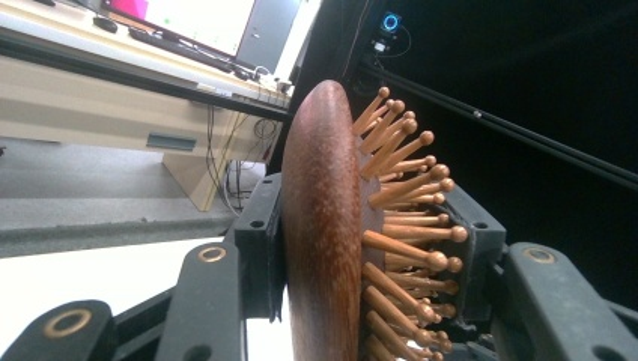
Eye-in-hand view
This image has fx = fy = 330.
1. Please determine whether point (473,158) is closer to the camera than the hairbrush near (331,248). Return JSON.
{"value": false}
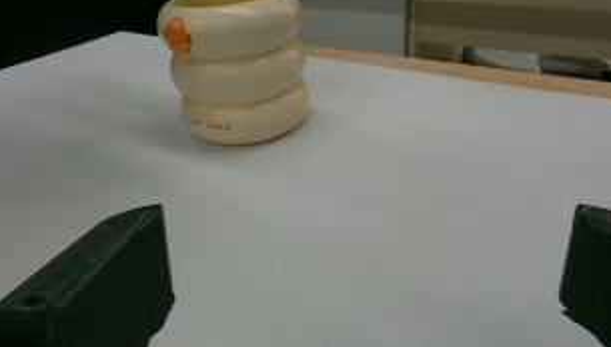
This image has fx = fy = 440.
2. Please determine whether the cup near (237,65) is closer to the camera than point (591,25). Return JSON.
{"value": true}
